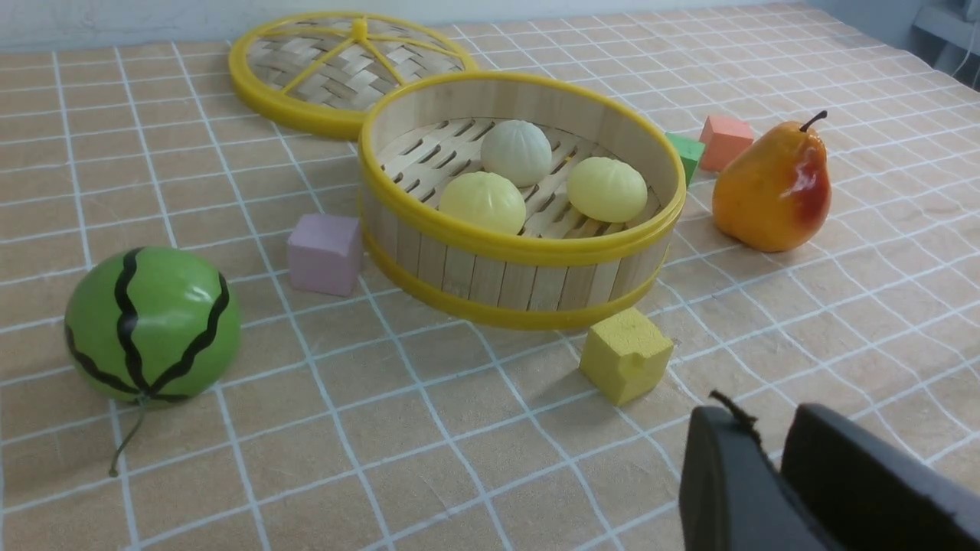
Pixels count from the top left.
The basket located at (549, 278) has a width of 0.198 m.
